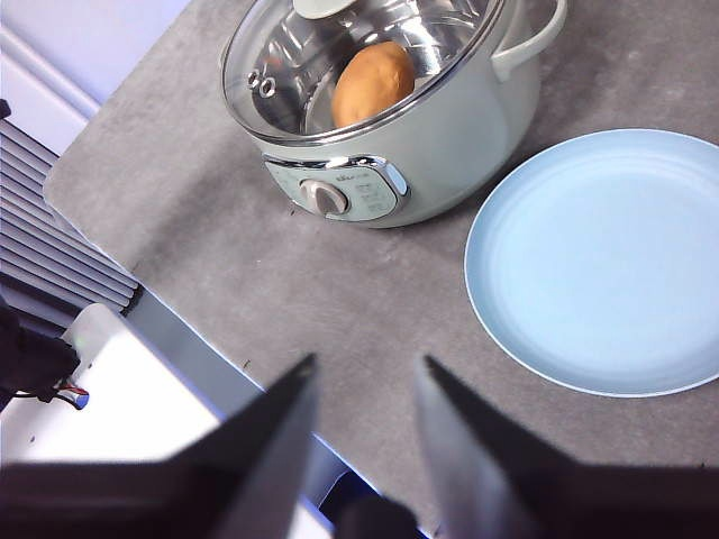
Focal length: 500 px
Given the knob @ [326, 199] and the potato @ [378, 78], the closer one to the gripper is the knob.
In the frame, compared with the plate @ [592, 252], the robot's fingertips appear lower.
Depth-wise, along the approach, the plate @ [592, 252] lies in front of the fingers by 232 mm.
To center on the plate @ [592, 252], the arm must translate right.
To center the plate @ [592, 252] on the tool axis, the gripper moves 163 mm right and 50 mm down.
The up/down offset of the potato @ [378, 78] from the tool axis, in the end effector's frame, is 67 mm up.
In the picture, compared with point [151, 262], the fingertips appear lower.
